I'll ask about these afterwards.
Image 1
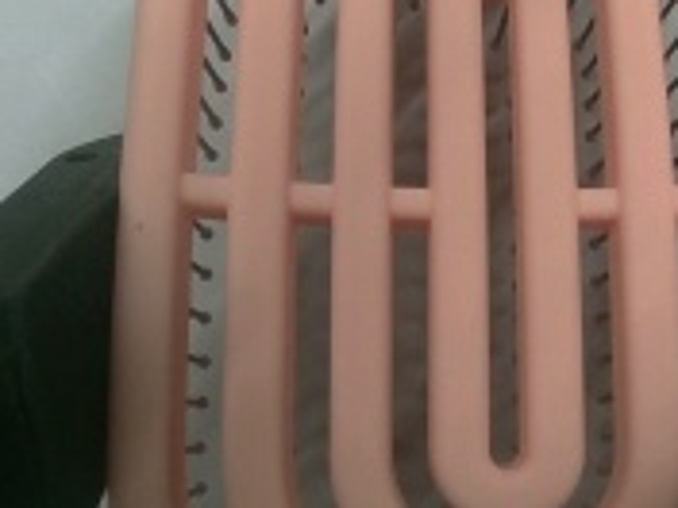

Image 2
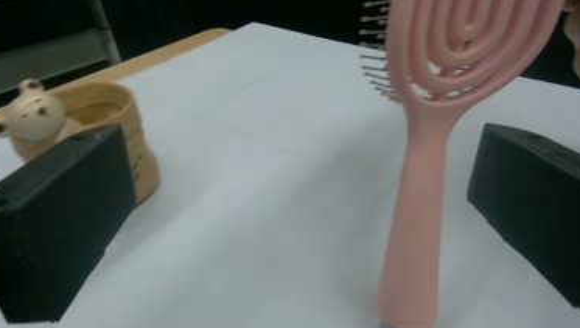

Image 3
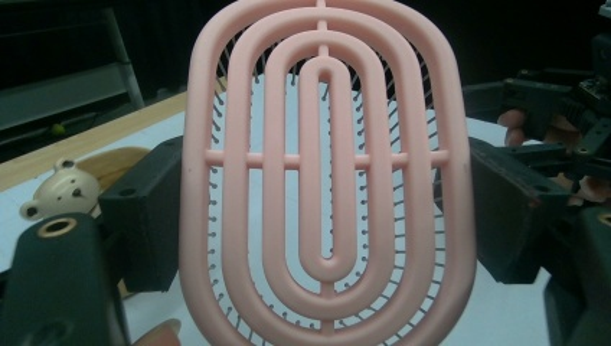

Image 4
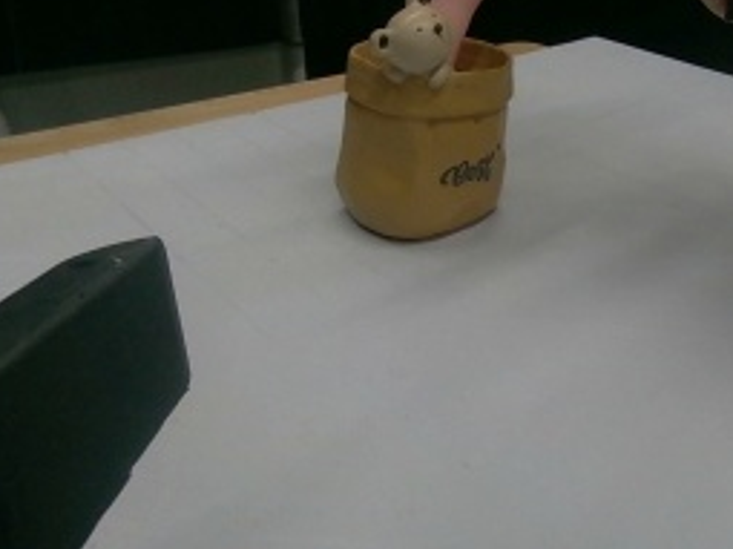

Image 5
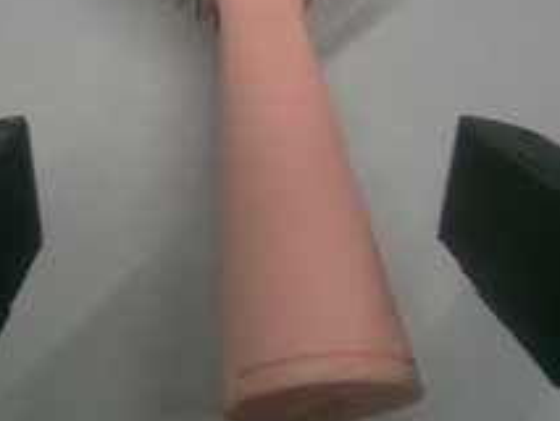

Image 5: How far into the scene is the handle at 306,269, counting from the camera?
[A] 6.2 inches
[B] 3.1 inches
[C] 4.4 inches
B
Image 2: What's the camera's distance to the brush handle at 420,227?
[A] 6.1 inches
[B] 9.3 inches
A
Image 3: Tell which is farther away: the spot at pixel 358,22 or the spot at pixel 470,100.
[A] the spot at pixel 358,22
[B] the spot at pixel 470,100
B
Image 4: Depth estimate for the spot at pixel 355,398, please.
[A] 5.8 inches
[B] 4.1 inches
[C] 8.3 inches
C
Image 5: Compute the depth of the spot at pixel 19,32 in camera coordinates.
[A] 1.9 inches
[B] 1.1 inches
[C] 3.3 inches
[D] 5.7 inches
D
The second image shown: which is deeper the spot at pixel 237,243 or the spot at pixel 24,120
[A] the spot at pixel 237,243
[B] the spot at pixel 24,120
A
